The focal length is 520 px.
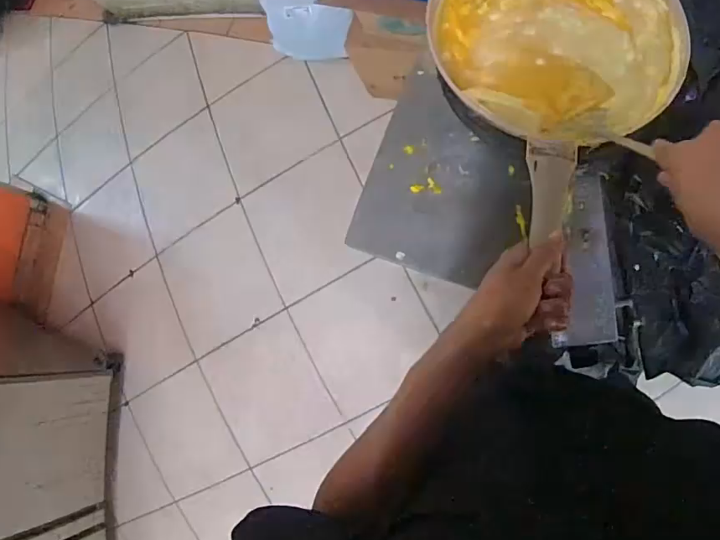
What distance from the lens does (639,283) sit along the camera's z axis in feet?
2.06

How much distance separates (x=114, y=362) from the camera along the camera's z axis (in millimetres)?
1613

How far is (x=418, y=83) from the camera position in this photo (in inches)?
29.39

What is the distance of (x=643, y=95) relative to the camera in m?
0.48

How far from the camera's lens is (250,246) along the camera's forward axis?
5.535ft

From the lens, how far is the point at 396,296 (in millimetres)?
1570

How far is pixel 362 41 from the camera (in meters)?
1.29

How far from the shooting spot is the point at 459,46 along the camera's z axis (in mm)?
538

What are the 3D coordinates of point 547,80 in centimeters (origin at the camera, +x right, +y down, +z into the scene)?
(19.8, -20.8, 50.9)

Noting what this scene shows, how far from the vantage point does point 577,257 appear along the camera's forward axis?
0.60 m
